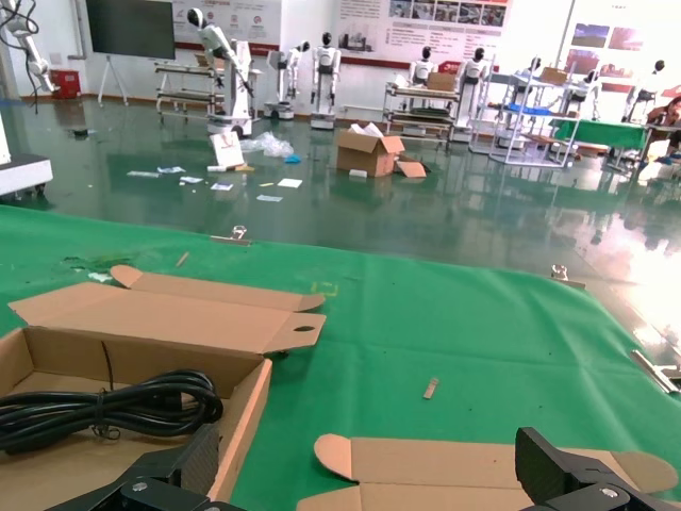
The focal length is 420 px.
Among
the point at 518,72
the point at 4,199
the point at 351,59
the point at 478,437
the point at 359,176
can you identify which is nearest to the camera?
the point at 478,437

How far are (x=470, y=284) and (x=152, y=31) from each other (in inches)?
243.35

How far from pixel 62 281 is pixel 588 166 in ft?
19.572

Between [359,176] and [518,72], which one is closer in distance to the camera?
[359,176]

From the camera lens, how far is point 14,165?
8.149 ft

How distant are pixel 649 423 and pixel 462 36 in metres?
5.712

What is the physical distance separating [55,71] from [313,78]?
11.139 ft

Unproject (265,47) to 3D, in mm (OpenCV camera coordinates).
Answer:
(-1034, -2823, 5545)

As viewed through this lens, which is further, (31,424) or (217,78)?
(217,78)

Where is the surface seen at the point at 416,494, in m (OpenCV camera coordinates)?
(0.059, 0.187, 0.328)

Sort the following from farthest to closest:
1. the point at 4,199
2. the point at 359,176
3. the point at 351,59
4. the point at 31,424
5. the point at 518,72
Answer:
1. the point at 351,59
2. the point at 518,72
3. the point at 359,176
4. the point at 4,199
5. the point at 31,424

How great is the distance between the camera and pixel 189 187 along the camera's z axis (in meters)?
3.453

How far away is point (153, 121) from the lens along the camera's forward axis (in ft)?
17.572

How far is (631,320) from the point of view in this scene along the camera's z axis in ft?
7.191

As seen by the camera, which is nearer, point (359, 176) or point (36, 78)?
point (359, 176)

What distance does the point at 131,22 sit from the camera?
5348mm

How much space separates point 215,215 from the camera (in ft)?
9.779

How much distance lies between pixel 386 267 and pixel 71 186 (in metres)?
3.376

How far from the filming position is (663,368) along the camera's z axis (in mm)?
502

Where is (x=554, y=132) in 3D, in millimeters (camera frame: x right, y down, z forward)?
(2464, -1462, 4806)

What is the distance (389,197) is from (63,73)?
490.6 cm

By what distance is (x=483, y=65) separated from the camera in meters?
5.084

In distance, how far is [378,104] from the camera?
18.417 ft
